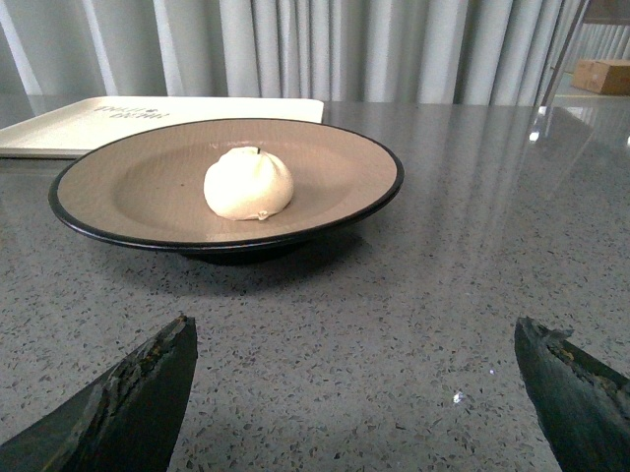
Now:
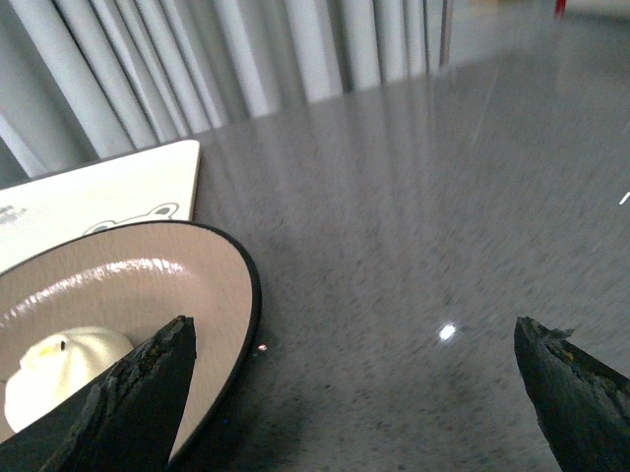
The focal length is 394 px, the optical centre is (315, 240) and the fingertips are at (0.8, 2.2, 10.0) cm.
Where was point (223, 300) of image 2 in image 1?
[366, 170]
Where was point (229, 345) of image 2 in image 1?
[375, 191]
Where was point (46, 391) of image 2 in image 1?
[245, 175]
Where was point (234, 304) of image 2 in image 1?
[378, 171]
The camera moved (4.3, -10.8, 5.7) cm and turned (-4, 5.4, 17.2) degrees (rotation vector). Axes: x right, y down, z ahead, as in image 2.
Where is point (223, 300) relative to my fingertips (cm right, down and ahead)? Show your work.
In image 1: (366, 170)
Lens distortion: small
Without the rotation = (366, 170) rotated by (4, -5.4, -17.2) degrees = (302, 135)
Disparity in y = 135 - 300 = -165 px
Pixels from centre = 135 - 240 = -105 px
Depth = (focal length × move down - pixels from centre × move ahead) / disparity = (394 × (-10.8) - (-105) × 5.7) / (-165) = (-4255.2 - (-598.5)) / (-165) = -3656.7 / (-165) = 22.2 cm
Right of the camera = (x - centre x) × depth / focal length = (223 - 315) × 22.2 / 394 = -5.2 cm
Down from the camera = (y - centre y) × depth / focal length = (300 - 240) × 22.2 / 394 = 3.4 cm
Offset = (right, down, depth) - fingertips = (-5.2, 3.4, 22.2) - (0.8, 2.2, 10.0) = (-6.0, 1.2, 12.2) cm
Between the fingers? no
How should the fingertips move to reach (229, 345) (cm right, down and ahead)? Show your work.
In image 1: (375, 191)
Lens distortion: small
Without the rotation = (375, 191) rotated by (4, -5.4, -17.2) degrees = (317, 154)
Disparity in y = 154 - 345 = -191 px
Pixels from centre = 154 - 240 = -86 px
Depth = (focal length × move down - pixels from centre × move ahead) / disparity = (394 × (-10.8) - (-86) × 5.7) / (-191) = (-4255.2 - (-490.2)) / (-191) = -3765 / (-191) = 19.7 cm
Right of the camera = (x - centre x) × depth / focal length = (229 - 315) × 19.7 / 394 = -4.3 cm
Down from the camera = (y - centre y) × depth / focal length = (345 - 240) × 19.7 / 394 = 5.2 cm
Offset = (right, down, depth) - fingertips = (-4.3, 5.2, 19.7) - (0.8, 2.2, 10.0) = (-5.1, 3.0, 9.7) cm
Between the fingers? no
